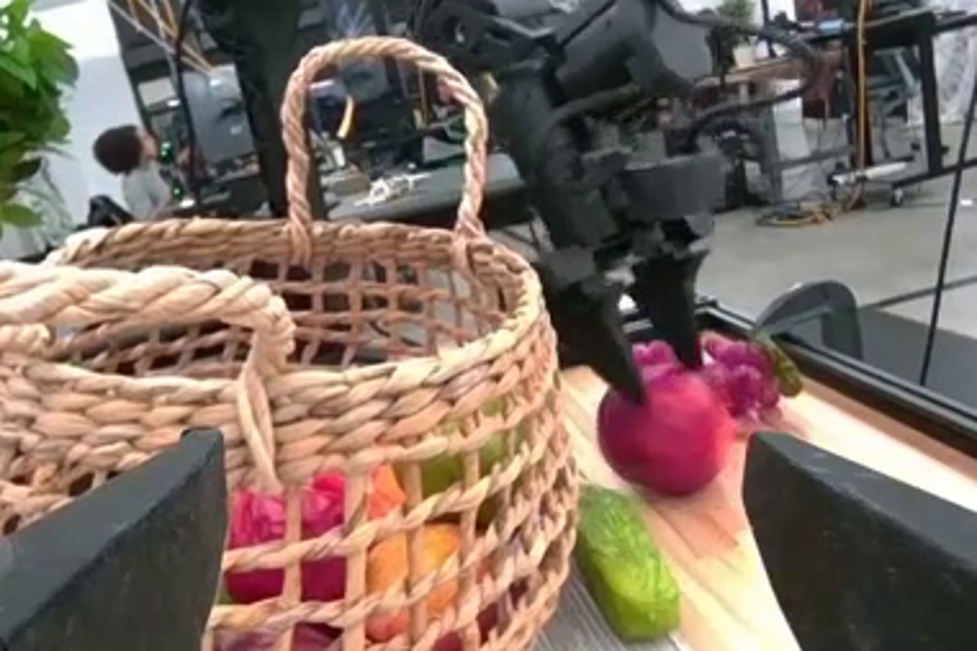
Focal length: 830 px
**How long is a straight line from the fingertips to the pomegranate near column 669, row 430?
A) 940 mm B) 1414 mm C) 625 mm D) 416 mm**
D)

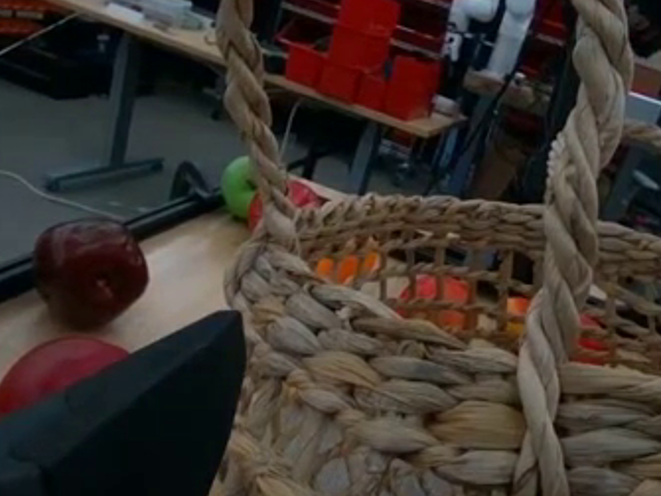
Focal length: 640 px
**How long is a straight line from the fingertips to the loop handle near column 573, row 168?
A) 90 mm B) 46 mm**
B)

